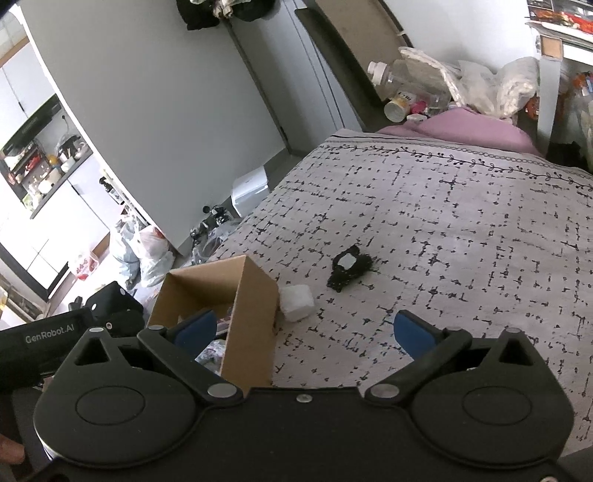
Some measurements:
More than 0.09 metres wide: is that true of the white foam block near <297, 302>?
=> No.
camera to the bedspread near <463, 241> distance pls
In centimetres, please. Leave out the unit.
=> 32.0
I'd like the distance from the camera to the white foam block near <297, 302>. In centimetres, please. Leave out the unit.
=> 34.0
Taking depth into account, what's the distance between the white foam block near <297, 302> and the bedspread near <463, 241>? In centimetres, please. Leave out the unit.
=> 23.2
